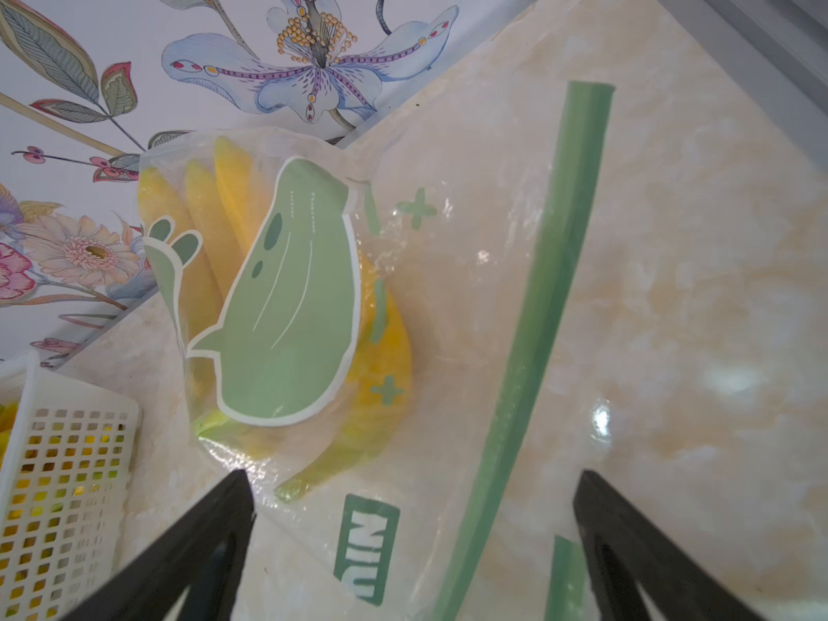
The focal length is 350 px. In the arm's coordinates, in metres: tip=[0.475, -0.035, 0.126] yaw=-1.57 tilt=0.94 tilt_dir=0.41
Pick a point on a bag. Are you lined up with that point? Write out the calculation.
Bag: at (363, 275)
Where the gripper would land if lowered vertically: (520, 470)
Gap right in the picture ≈ -0.014 m
Gap up in the picture ≈ 0.059 m
Picture right, in the arm's axes = (cos(yaw), sin(yaw)) = (cos(-1.57), sin(-1.57)) = (0.001, -1.000)
Picture up, in the arm's axes = (-sin(yaw), cos(yaw)) = (1.000, 0.001)
Move = gap right × picture right + gap up × picture up = -0.014 × (0.001, -1.000) + 0.059 × (1.000, 0.001) = (0.059, 0.014) m
Target = tip + move = (0.475, -0.035) + (0.059, 0.014) = (0.534, -0.021) m
Distance to move = √(0.059² + 0.014²) = 0.061 m
Lined up (within 0.02 m)? 0.061 ≥ 0.02, so no
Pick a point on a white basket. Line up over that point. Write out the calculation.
White basket: at (55, 512)
Where the gripper would land if lowered vertically: (520, 470)
Gap right in the picture ≈ -0.390 m
Gap up in the picture ≈ -0.043 m
Picture right, in the arm's axes = (cos(yaw), sin(yaw)) = (cos(-1.57), sin(-1.57)) = (0.001, -1.000)
Picture up, in the arm's axes = (-sin(yaw), cos(yaw)) = (1.000, 0.001)
Move = gap right × picture right + gap up × picture up = -0.390 × (0.001, -1.000) + (-0.043) × (1.000, 0.001) = (-0.043, 0.390) m
Target = tip + move = (0.475, -0.035) + (-0.043, 0.390) = (0.432, 0.355) m
Distance to move = √((-0.043)² + 0.390²) = 0.392 m
Lined up before the move (within 0.02 m)? 0.392 ≥ 0.02, so no
